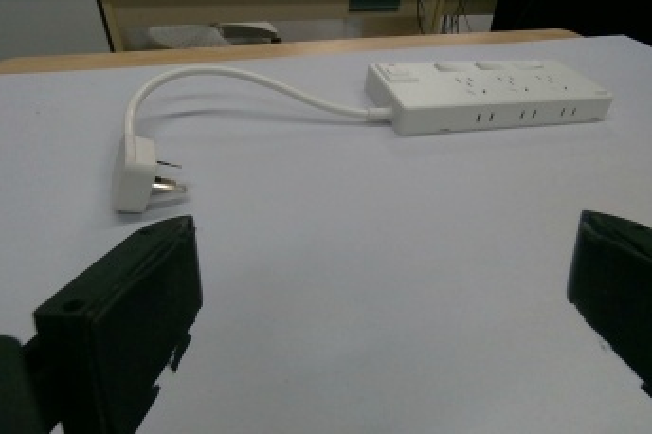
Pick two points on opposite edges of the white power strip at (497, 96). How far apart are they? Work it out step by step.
Actual span ≈ 22.2 cm
Opposite edges: (372, 100), (609, 93)
Span in pixels = √((609 - 372)² + (100 - 93)²) = 237 px
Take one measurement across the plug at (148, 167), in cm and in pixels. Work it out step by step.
Actual span ≈ 3.7 cm
Opposite edges: (148, 139), (148, 201)
Span in pixels = 201 - 139 = 62 px
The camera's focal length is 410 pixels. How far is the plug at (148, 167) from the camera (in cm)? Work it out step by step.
Distance = focal length · actual span / span in pixels = 410 · 3.7 / 62 = 24.5 cm
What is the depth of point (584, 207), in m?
0.281
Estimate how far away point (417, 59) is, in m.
0.464
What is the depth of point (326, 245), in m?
0.234
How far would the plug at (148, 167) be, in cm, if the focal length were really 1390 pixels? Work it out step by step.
Distance = focal length · actual span / span in pixels = 1390 · 3.7 / 62 = 83.0 cm
